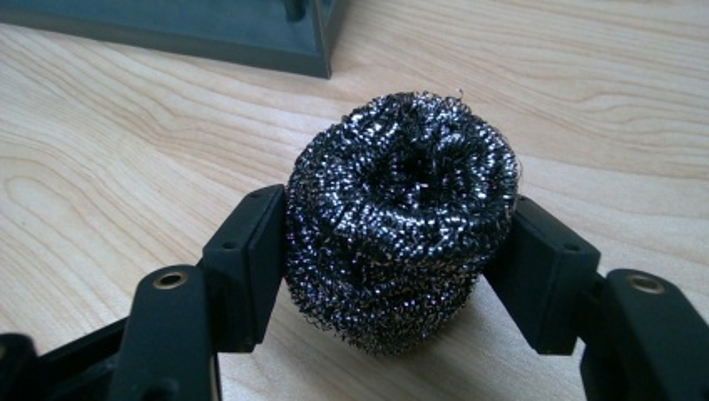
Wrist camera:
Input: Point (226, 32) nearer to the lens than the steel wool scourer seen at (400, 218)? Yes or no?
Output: no
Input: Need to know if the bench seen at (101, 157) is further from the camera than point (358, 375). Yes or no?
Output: yes
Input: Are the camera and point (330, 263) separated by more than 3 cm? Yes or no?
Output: yes
